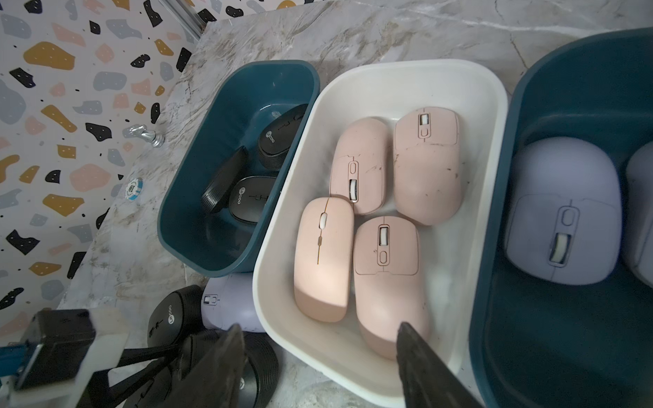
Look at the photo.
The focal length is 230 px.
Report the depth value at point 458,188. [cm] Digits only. 20.2
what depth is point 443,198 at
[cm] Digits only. 20.1
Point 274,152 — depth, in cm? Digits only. 29.1
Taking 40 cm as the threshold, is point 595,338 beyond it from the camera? No
